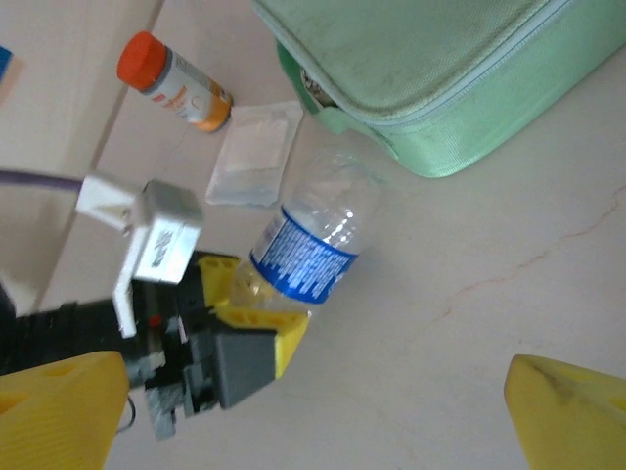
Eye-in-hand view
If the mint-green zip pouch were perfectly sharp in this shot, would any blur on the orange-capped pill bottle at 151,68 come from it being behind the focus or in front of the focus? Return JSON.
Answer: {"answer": "behind the focus"}
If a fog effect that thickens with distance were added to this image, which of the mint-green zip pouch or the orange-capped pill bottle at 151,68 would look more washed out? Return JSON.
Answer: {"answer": "the orange-capped pill bottle"}
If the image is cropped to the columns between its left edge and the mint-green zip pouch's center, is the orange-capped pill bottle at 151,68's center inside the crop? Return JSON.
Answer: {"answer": "yes"}
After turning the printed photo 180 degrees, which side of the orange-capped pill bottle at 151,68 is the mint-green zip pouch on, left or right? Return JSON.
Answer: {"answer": "left"}
